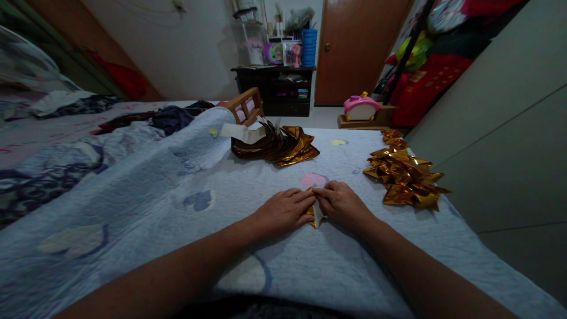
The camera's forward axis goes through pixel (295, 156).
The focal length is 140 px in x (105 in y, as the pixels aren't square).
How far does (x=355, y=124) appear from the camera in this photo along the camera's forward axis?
111.3 centimetres

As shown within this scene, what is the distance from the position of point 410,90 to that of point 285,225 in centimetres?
122.2

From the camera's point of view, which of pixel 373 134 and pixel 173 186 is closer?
pixel 173 186

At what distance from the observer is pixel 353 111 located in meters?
1.01

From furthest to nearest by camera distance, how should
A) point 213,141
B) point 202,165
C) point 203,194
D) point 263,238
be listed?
1. point 213,141
2. point 202,165
3. point 203,194
4. point 263,238

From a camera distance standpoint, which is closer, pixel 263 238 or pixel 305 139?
pixel 263 238

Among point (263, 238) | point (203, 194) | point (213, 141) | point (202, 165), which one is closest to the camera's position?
point (263, 238)

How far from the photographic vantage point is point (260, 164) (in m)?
0.43

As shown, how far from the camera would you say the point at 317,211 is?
295 millimetres

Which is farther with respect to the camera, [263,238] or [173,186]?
[173,186]

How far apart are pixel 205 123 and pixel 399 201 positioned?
0.66 meters

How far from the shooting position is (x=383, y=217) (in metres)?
0.29

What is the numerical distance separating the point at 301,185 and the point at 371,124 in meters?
1.06

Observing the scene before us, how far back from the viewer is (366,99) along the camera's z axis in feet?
3.19

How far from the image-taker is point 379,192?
1.110ft

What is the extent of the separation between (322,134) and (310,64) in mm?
1486

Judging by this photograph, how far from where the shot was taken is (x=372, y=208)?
309 mm

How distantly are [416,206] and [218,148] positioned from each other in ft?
2.21

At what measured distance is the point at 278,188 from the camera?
351 mm

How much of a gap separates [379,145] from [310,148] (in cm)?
26.3

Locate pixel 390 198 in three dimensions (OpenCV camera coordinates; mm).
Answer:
(205, 119, 297)

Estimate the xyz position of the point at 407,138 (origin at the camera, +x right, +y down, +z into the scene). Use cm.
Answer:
(82.6, -18.2, 101.0)

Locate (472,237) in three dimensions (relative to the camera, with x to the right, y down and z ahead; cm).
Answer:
(33.5, 20.3, 25.9)
